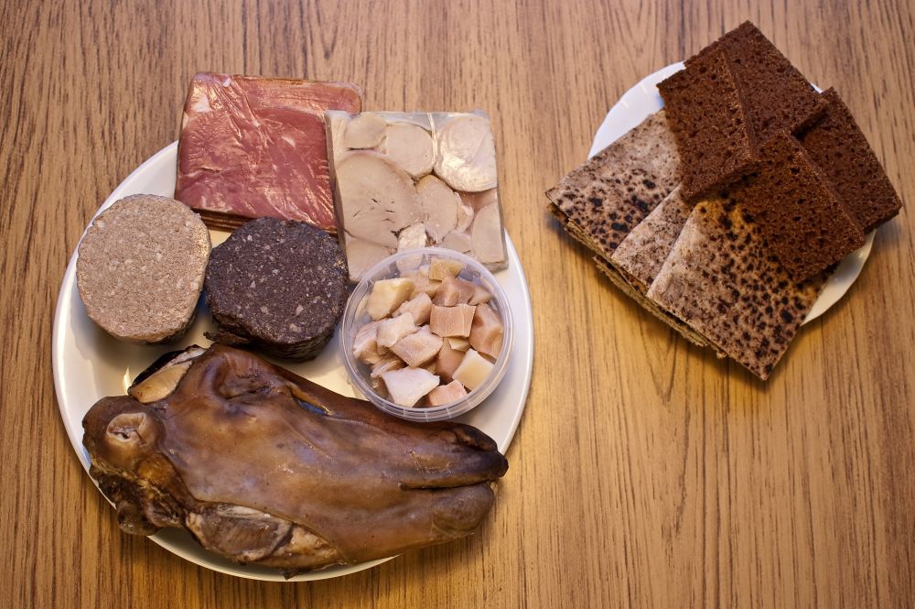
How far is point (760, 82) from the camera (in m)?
0.602
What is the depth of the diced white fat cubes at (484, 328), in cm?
55.1
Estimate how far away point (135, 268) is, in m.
0.539
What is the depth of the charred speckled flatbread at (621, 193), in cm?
59.8
